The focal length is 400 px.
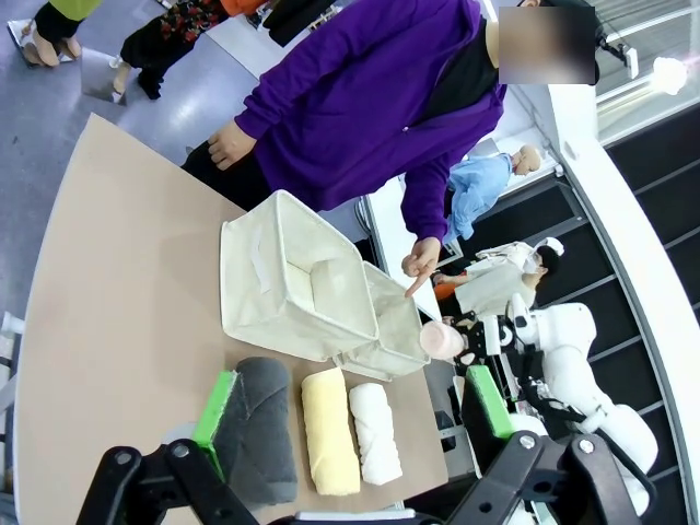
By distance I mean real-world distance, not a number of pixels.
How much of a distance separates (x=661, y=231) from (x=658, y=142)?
116.2cm

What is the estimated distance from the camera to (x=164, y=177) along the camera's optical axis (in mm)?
585

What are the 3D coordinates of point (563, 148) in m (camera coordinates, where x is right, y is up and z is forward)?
(2.464, 1.387, 3.940)

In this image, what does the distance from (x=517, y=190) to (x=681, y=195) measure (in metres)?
2.15

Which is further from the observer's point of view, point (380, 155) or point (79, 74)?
point (79, 74)

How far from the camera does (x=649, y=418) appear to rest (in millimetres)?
3171

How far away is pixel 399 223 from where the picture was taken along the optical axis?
1.92 metres

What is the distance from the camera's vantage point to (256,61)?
2.94 m

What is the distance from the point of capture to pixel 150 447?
0.39 m

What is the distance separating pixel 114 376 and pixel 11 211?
1.14 m

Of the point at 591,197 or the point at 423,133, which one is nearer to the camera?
the point at 423,133

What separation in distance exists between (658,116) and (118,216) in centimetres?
533.7

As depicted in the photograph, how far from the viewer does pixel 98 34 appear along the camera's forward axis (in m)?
1.59

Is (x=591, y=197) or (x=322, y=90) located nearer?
(x=322, y=90)

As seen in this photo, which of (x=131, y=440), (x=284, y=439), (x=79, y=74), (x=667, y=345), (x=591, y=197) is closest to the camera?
(x=131, y=440)

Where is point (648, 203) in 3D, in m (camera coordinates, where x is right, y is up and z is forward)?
(3.478, 0.758, 3.636)

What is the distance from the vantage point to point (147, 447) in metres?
0.38

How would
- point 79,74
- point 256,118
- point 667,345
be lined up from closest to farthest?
point 256,118, point 79,74, point 667,345

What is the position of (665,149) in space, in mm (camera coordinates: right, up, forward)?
(3867, 1464, 3566)

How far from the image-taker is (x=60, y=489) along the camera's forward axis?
0.880ft

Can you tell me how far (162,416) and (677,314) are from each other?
4687 mm

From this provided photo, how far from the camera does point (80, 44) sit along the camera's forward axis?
144.7 cm

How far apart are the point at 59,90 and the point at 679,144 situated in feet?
19.05
